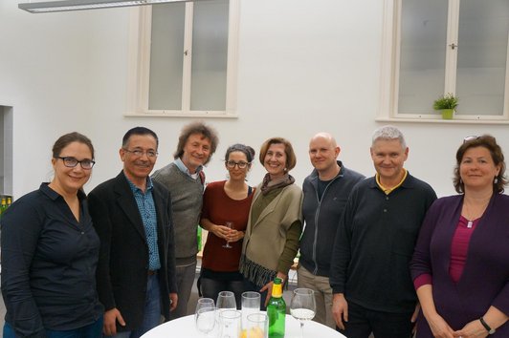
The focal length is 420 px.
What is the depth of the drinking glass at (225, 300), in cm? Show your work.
Opposite edges: (216, 302), (236, 303)
Actual span ~ 7.7 cm
Span in pixels = sqrt((236 - 216)**2 + (303 - 302)**2) = 20 px
Depth = focal length * actual span / span in pixels = 420 * 7.7 / 20 = 161.7 cm
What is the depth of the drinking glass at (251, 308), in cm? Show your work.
Opposite edges: (246, 291), (245, 328)
Actual span ~ 14.9 cm
Span in pixels = sqrt((246 - 245)**2 + (328 - 291)**2) = 37 px
Depth = focal length * actual span / span in pixels = 420 * 14.9 / 37 = 169.1 cm
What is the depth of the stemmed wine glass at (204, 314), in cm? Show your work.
Opposite edges: (206, 297), (204, 335)
Actual span ~ 13.9 cm
Span in pixels = sqrt((206 - 204)**2 + (335 - 297)**2) = 38 px
Depth = focal length * actual span / span in pixels = 420 * 13.9 / 38 = 153.6 cm
